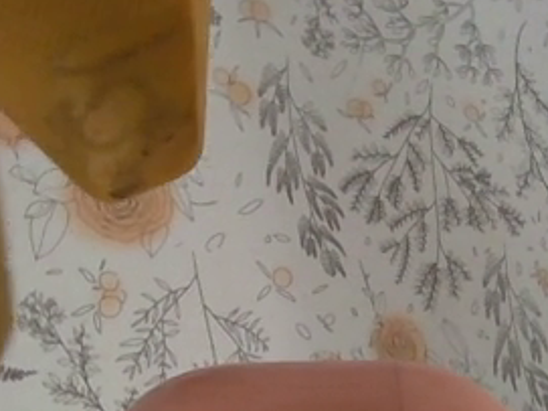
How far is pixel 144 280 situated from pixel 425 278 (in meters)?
0.137

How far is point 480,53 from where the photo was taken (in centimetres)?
44.7

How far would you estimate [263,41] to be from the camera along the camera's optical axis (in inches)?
15.70

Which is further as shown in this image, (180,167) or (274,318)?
(274,318)

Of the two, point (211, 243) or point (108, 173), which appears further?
point (211, 243)

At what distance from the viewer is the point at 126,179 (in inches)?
4.32

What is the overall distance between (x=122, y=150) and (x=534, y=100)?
0.385 metres

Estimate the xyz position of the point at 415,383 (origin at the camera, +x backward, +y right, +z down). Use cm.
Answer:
(-7.6, 1.4, 1.7)

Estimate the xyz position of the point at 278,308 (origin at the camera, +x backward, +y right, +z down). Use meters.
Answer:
(-0.351, 0.002, 0.046)

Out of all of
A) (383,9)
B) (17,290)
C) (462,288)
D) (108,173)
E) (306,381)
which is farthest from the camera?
(383,9)

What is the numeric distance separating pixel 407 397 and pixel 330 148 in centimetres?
32.0

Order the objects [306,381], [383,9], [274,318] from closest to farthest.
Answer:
[306,381] → [274,318] → [383,9]

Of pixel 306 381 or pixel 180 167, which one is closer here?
pixel 306 381

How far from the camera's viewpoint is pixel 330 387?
7.5cm

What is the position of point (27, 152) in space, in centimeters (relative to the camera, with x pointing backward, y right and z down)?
(-33.7, -10.1, -2.1)

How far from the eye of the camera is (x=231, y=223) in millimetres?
358

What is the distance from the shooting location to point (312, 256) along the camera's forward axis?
366 mm

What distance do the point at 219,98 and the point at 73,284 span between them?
11.2 centimetres

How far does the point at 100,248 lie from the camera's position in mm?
333

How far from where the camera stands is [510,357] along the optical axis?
385mm

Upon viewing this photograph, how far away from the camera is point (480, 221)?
40.7 cm

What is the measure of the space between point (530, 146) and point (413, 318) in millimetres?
130

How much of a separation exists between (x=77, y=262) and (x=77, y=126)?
23.5 cm
